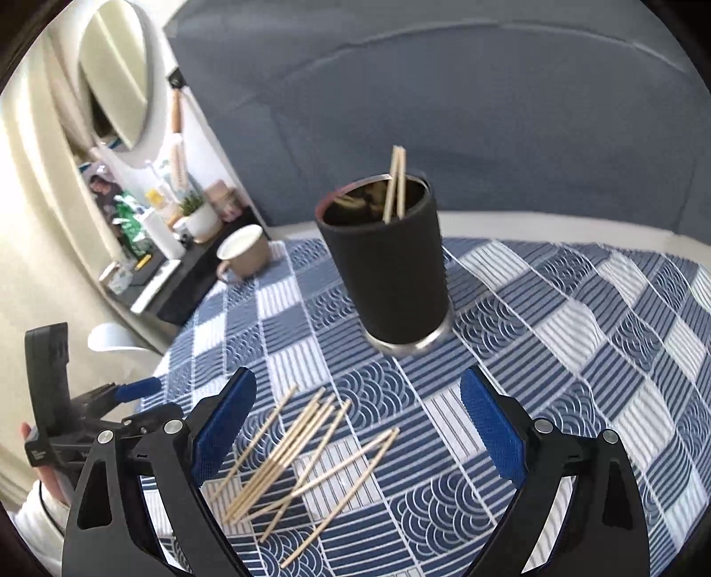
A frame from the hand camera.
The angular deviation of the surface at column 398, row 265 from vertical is 1 deg.
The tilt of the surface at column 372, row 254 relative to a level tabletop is 87 deg.
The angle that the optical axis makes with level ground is 42 deg.
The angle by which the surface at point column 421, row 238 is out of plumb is 1 deg.
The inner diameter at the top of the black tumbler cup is 9.9 cm.
